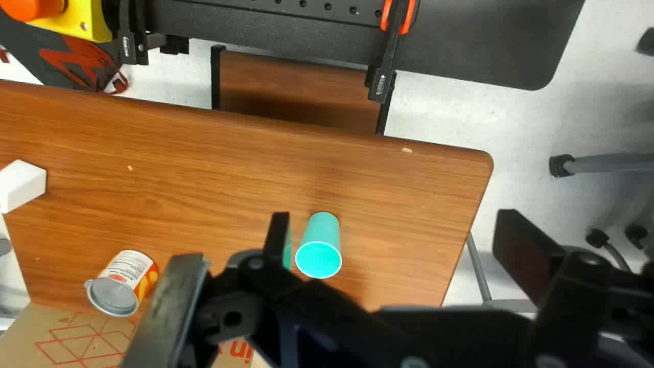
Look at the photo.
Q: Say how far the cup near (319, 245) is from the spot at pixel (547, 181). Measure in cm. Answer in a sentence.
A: They're about 107.0 centimetres apart.
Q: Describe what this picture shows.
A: A wood-grain table seen from above holds a few small items, with black gripper parts in the foreground and a dark surface with clamps along the top.
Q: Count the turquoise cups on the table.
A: There is one turquoise cup.
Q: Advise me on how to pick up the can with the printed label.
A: Grip it gently around its sides so that it doesn't dent or roll away.
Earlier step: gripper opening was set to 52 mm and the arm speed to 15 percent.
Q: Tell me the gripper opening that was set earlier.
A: 52 mm
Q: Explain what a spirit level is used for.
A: It is used to check whether a surface is perfectly horizontal or vertical.
